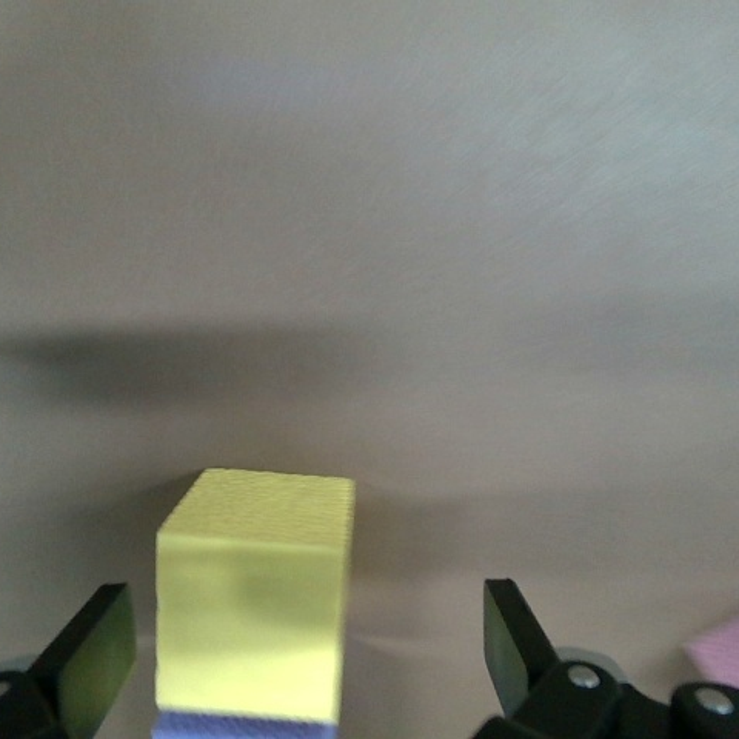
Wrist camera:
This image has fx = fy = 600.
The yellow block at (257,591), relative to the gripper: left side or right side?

left

